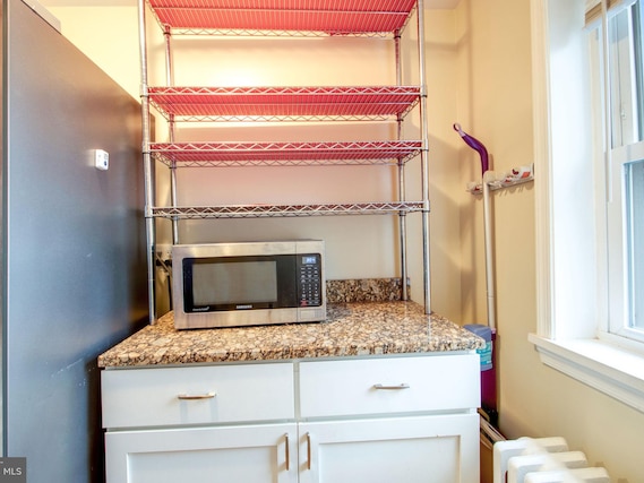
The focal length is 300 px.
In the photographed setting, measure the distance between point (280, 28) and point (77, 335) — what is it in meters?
1.41

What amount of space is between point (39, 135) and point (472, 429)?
145 cm

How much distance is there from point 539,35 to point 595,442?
120 centimetres

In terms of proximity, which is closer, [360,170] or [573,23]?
[573,23]

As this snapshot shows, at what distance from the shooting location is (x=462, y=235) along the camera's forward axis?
4.97 ft

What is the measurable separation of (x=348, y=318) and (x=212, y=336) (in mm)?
510

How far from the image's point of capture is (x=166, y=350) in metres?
0.87

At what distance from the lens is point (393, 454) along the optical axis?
0.92 meters

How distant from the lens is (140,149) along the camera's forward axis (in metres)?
1.21

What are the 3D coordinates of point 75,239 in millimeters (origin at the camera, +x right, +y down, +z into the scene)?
(-708, -7, 828)

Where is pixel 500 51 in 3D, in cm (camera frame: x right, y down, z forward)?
(69, -74, 120)

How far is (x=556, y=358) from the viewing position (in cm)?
96

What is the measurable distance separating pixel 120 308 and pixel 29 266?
0.40m

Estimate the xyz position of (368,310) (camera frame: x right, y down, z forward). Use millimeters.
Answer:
(196, 296, 1295)

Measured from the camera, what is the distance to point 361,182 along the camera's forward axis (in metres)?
1.48

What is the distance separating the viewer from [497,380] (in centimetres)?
126

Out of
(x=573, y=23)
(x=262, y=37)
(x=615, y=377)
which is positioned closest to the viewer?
(x=615, y=377)

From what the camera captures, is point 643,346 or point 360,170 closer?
point 643,346

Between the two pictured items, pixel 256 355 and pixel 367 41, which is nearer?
pixel 256 355

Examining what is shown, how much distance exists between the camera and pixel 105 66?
1369mm

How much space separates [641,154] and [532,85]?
37 centimetres

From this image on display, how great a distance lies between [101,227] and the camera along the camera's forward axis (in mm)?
945

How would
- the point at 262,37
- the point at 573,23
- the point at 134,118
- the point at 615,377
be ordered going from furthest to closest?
the point at 262,37 > the point at 134,118 > the point at 573,23 > the point at 615,377
